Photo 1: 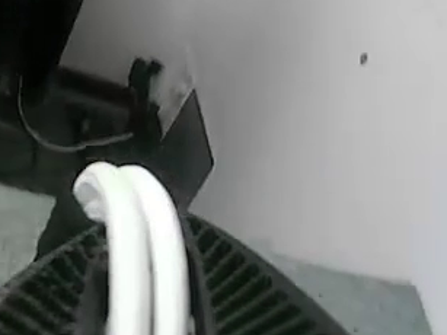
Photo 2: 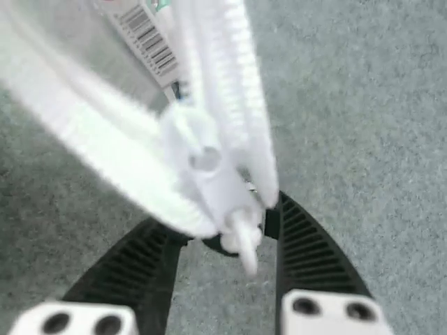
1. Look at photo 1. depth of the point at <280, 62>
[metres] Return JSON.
{"answer_m": 1.25}
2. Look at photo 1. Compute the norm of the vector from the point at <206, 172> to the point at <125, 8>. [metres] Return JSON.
{"answer_m": 0.74}
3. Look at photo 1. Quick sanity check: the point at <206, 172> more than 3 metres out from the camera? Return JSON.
{"answer": false}
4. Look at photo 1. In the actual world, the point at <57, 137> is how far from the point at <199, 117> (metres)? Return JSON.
{"answer_m": 0.47}
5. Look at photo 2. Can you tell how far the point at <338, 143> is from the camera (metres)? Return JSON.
{"answer_m": 0.28}
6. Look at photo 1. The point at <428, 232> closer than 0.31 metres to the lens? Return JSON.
{"answer": false}
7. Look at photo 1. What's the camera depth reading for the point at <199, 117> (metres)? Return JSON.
{"answer_m": 1.57}
